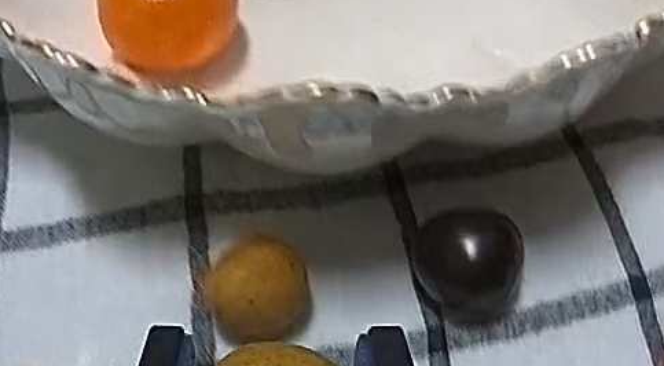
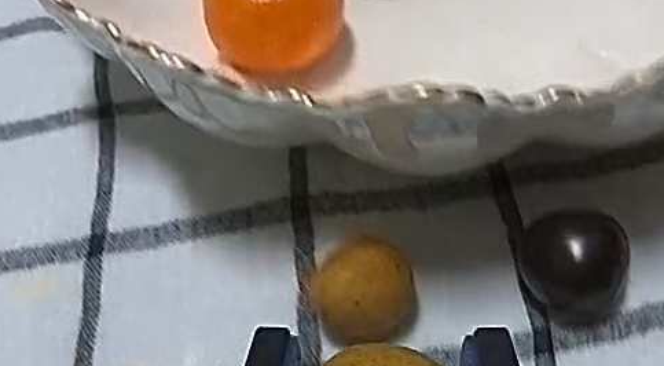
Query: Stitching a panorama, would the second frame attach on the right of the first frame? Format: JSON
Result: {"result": "no"}
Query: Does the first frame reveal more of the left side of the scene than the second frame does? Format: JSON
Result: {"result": "no"}
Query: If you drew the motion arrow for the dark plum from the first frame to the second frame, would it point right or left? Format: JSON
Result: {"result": "right"}
